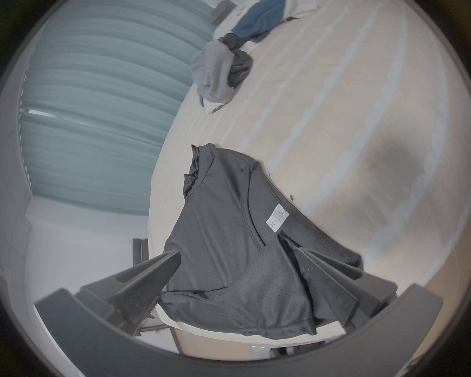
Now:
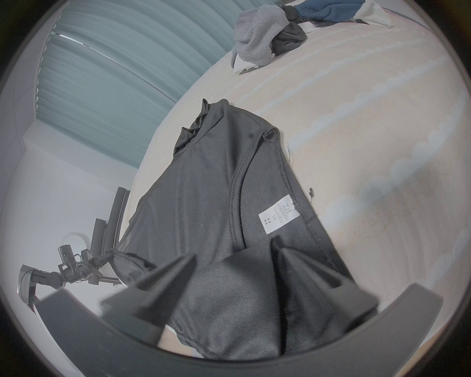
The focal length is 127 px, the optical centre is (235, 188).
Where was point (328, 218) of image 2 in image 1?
[306, 209]
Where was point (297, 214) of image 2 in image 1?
[288, 214]
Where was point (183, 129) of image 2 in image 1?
[185, 175]
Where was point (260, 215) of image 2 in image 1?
[267, 222]
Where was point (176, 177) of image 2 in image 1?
[194, 215]
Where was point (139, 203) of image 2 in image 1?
[165, 246]
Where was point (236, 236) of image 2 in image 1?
[257, 241]
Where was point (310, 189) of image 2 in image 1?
[290, 195]
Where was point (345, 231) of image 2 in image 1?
[319, 213]
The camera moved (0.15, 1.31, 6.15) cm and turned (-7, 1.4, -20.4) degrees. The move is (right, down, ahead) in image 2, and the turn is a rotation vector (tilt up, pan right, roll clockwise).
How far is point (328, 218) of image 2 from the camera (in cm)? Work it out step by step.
Match in image 1: (306, 209)
Lens distortion: too large to triangulate
Estimated depth ≈ 7.6 cm
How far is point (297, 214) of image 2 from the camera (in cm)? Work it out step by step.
Match in image 1: (288, 214)
Lens distortion: too large to triangulate
Estimated depth ≈ 8.9 cm
